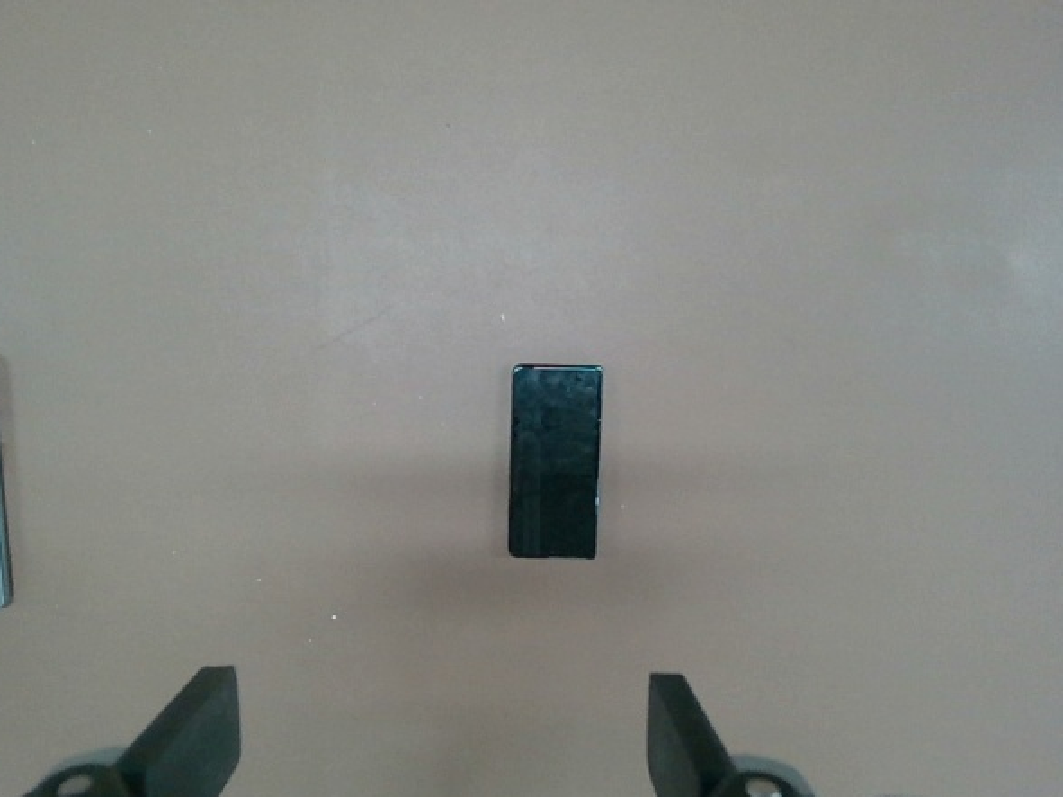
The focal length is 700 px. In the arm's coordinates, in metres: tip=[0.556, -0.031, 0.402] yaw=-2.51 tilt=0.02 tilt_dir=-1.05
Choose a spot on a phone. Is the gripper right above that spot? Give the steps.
Phone: pixel (556, 400)
Where the gripper would land: (476, 459)
Offset right in the picture ~ 0.066 m
Offset up in the picture ~ 0.047 m
Picture right, in the arm's axes = (cos(yaw), sin(yaw)) = (cos(-2.51), sin(-2.51)) = (-0.807, -0.590)
Picture up, in the arm's axes = (-sin(yaw), cos(yaw)) = (0.590, -0.807)
Move = offset right * picture right + offset up * picture up = 0.066 * (-0.807, -0.590) + 0.047 * (0.590, -0.807) = (-0.026, -0.077) m
Goal = tip + move = (0.556, -0.031) + (-0.026, -0.077) = (0.530, -0.108) m
Length of the move = sqrt((-0.026)**2 + (-0.077)**2) = 0.081 m
Lined up (within 0.02 m)? 0.081 >= 0.02, so no
